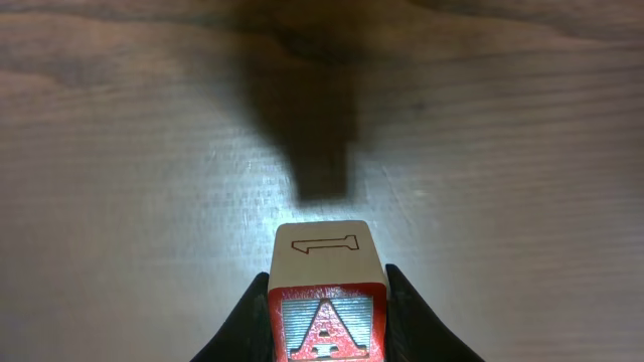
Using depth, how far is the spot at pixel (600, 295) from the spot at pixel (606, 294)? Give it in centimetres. 0.3 cm
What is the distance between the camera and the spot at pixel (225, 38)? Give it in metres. 0.110 m
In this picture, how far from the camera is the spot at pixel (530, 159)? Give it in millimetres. 128 mm
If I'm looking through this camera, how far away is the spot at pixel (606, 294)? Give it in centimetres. 15.7 cm
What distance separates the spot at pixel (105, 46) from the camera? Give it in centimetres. 11.0 cm
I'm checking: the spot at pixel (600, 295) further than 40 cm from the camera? no
